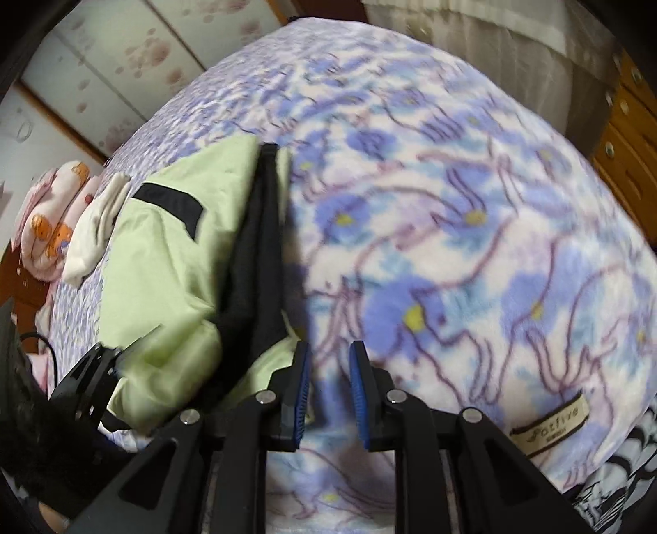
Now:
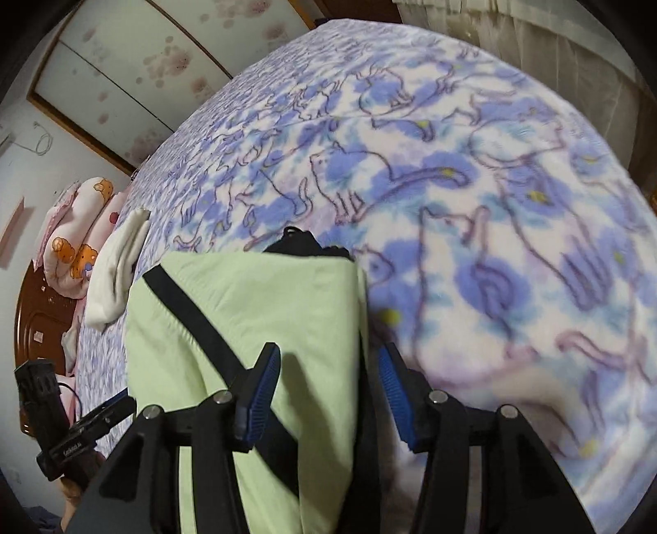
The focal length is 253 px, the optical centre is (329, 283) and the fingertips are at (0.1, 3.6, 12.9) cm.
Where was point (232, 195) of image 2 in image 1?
[208, 140]
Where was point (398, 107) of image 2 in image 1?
[330, 74]
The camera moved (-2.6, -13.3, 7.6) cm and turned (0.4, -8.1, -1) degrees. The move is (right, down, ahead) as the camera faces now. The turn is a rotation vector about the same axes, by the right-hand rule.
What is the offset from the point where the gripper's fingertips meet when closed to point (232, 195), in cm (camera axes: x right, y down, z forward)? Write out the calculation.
In image 1: (208, 140)
Lens distortion: too large to triangulate
Depth ≈ 30.5 cm
Right of the camera ≈ -12.9 cm
Down from the camera ≈ -11.7 cm
From the fingertips = (right, down, depth) - fingertips = (-12.9, -11.7, 30.5) - (0.1, 3.6, 12.9) = (-13.0, -15.3, 17.6) cm
Between the fingers? no
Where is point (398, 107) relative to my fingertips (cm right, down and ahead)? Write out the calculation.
In image 1: (330, 74)
Lens distortion: too large to triangulate
Depth ≈ 21.3 cm
Right of the camera ≈ 7.3 cm
Down from the camera ≈ -18.6 cm
From the fingertips = (right, down, depth) - fingertips = (7.3, -18.6, 21.3) - (0.1, 3.6, 12.9) = (7.2, -22.2, 8.4) cm
Between the fingers? no
